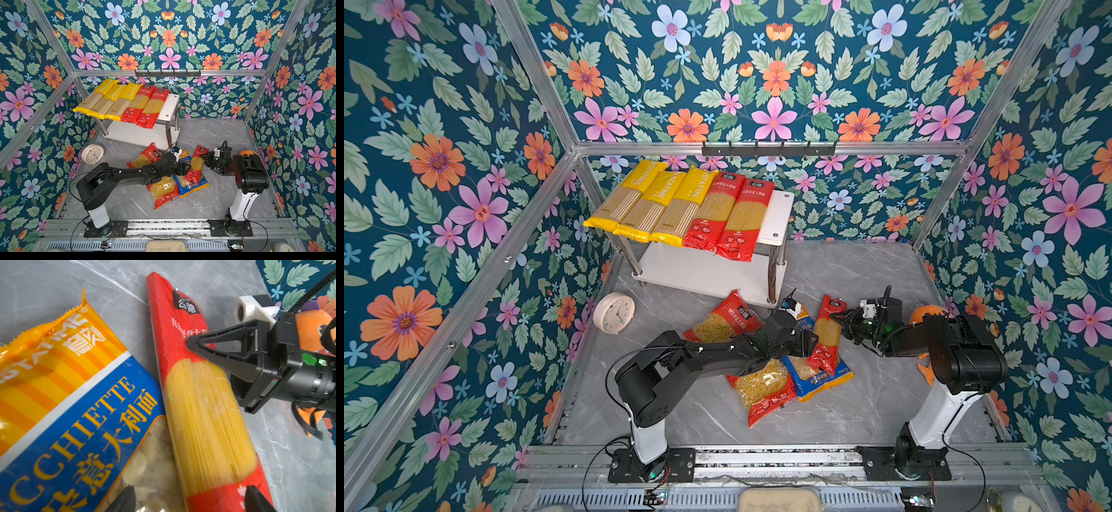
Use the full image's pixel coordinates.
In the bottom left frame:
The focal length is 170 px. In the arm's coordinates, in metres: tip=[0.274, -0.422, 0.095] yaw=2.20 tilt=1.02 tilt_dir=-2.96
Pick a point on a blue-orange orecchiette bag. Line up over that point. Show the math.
Blue-orange orecchiette bag: pixel (61, 428)
Going straight down, the gripper lands at: (163, 494)
Gap right in the picture ≈ -0.064 m
Gap up in the picture ≈ 0.032 m
Picture right, in the arm's axes = (cos(yaw), sin(yaw)) = (cos(2.20), sin(2.20)) = (-0.589, 0.808)
Picture up, in the arm's axes = (-sin(yaw), cos(yaw)) = (-0.808, -0.589)
Move = gap right × picture right + gap up × picture up = -0.064 × (-0.589, 0.808) + 0.032 × (-0.808, -0.589) = (0.012, -0.071) m
New position = tip + move = (0.274, -0.422) + (0.012, -0.071) = (0.286, -0.493) m
Distance to move = √(0.012² + (-0.071)²) = 0.072 m
Lined up to begin with (within 0.02 m)? 0.072 ≥ 0.02, so no
